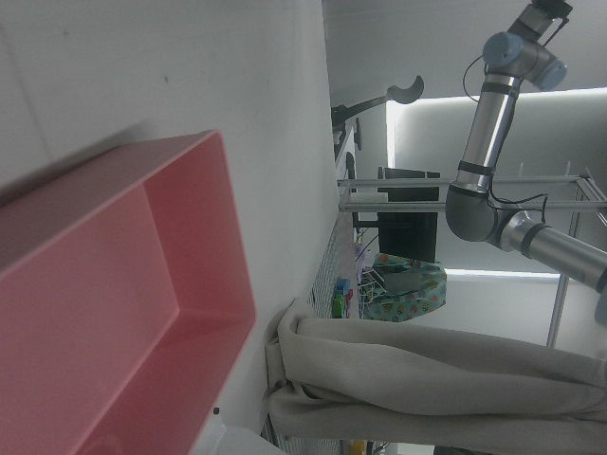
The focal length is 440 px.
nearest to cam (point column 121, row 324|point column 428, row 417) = Point column 121, row 324
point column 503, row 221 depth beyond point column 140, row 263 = 59.6 centimeters
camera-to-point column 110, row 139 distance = 42.8 centimeters
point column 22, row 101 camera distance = 33.1 centimeters
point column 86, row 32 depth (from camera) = 39.6 centimeters
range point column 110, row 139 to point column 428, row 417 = 72.0 centimeters
